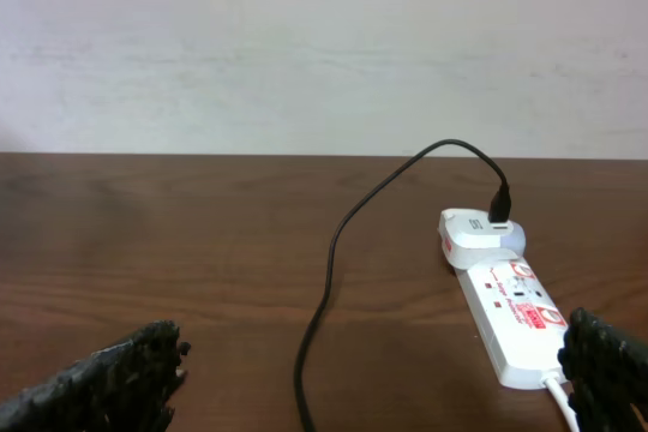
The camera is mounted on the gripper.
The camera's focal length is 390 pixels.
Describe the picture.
A black cable runs across a dark brown wooden surface to a white adapter plugged into a white power strip, with a pale wall behind and dark gripper fingers at the lower corners.
Relative to where the hand is now, is the charger located at <468, 239> left or right?
right
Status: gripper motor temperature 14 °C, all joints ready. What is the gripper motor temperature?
The gripper motor temperature is 14 °C.
In which direction and by how much should the end effector translate sideways to align with the socket located at <520, 318> in cm?
right: 11.9
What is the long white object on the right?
It is a white power strip with red markings.
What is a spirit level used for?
A spirit level is used to check whether a surface is perfectly horizontal or vertical.
What's the forward offset of the socket located at <520, 318> from the fingertips along the tool axis in cm?
16.1
